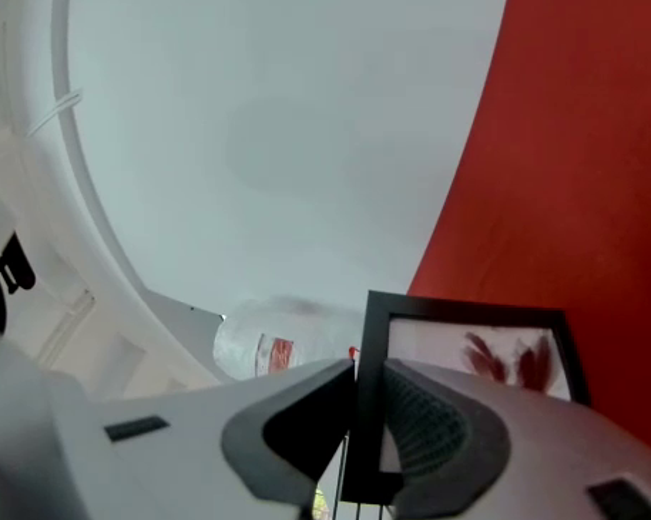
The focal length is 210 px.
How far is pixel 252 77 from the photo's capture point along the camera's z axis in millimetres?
366

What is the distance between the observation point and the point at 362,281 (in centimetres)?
65.5

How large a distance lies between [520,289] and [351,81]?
0.429 metres

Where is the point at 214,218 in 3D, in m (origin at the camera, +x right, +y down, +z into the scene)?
(-0.356, -0.128, 0.661)

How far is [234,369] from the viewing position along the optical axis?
0.636 metres

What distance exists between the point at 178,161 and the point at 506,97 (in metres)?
0.779

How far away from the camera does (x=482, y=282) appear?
237 mm

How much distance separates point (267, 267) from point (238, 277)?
17.1cm

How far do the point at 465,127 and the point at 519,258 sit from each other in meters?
0.294

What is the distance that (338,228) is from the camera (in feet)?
1.819

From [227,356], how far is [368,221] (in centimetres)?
58.6

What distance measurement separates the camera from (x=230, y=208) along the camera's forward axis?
2.018 ft

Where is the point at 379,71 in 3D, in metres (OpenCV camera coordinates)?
(0.084, -0.339, 0.302)

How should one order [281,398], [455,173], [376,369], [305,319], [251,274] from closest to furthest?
[281,398] < [376,369] < [455,173] < [305,319] < [251,274]

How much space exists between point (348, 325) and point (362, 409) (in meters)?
0.593

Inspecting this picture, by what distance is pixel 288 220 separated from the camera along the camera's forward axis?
58.2 centimetres

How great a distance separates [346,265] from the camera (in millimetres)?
632

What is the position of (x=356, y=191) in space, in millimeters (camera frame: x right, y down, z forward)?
(69, -156, 473)

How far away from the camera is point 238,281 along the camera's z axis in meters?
0.849

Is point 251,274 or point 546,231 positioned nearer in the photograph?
point 546,231

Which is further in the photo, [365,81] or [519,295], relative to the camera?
[365,81]

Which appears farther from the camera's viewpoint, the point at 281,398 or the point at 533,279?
the point at 533,279

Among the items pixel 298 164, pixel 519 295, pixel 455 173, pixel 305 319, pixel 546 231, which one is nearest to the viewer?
pixel 546 231
